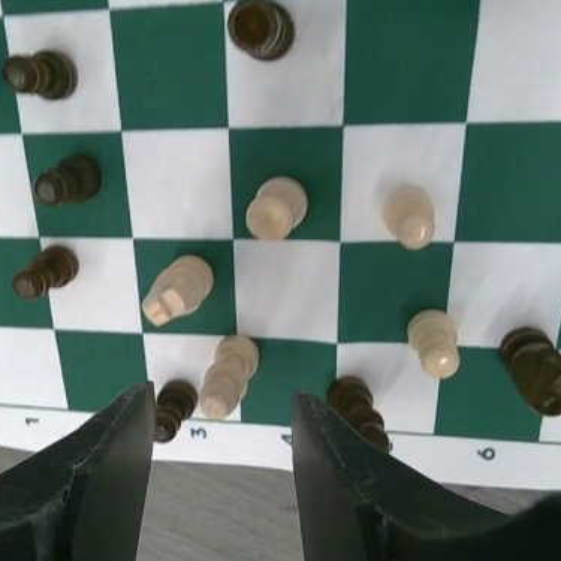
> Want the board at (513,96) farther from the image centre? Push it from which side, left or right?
left
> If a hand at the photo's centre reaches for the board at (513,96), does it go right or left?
right
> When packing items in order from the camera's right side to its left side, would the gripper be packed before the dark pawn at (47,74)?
yes
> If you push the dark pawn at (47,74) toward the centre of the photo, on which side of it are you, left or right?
left
